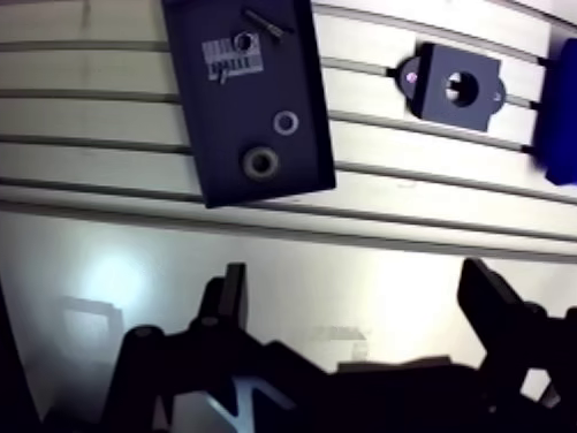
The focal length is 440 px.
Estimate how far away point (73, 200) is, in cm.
44.1
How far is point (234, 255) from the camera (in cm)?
46.1
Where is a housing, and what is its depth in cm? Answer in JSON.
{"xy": [456, 90], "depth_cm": 40.4}
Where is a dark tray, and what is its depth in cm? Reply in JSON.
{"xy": [245, 103], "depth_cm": 40.0}
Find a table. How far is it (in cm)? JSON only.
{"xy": [80, 126], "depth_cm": 40.7}
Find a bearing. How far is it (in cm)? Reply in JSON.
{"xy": [262, 162], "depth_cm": 42.2}
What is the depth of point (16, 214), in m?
0.43
